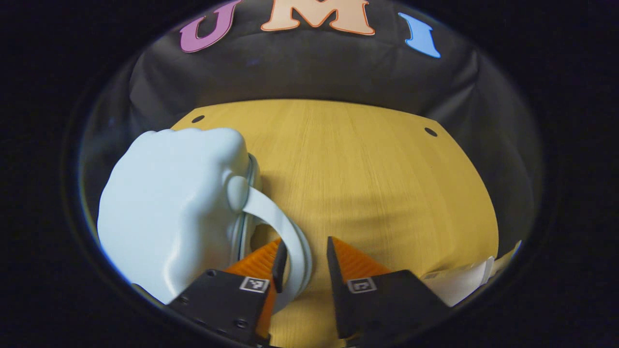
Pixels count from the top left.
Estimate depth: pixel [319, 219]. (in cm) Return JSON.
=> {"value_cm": 22.4}
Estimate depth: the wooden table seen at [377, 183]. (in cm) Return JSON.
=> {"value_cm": 26.8}
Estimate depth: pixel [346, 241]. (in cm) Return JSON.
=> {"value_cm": 20.2}
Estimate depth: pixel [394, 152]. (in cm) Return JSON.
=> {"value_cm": 32.6}
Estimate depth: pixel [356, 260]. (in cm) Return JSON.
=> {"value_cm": 10.0}
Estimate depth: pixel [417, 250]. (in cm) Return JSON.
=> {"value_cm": 18.3}
